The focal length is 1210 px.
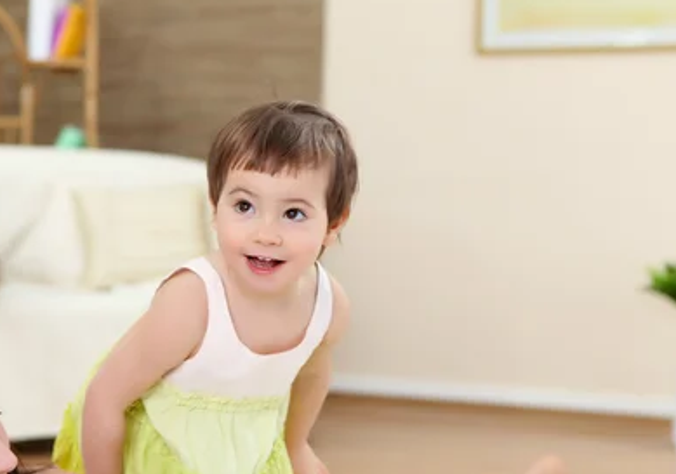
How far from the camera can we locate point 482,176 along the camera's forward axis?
14.4 feet

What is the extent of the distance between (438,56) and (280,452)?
3.08m

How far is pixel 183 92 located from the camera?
15.3ft

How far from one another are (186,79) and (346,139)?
130 inches

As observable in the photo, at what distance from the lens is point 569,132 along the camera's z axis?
4.32 m

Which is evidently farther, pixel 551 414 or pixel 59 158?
pixel 551 414

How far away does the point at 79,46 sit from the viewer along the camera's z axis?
4373 millimetres

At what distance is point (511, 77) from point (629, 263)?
782mm

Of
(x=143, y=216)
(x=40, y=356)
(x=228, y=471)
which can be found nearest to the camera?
(x=228, y=471)

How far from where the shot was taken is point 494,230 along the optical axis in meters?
4.39

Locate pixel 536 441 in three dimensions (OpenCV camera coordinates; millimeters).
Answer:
(610, 632, 3752)

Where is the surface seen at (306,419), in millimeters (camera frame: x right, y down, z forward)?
(-43, 253, 1671)

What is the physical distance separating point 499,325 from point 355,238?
620mm

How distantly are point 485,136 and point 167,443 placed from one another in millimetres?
3082

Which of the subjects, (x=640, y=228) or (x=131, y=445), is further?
(x=640, y=228)

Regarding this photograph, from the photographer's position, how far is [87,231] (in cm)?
347

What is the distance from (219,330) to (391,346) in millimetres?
3108

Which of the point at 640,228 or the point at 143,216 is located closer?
the point at 143,216

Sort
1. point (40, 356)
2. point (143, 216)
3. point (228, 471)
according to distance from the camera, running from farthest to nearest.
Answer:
point (143, 216), point (40, 356), point (228, 471)

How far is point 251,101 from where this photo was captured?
456 cm

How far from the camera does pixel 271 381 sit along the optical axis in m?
1.50

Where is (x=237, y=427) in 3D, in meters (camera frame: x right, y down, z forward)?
(-0.12, 0.24, 1.49)

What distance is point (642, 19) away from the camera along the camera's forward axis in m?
4.26
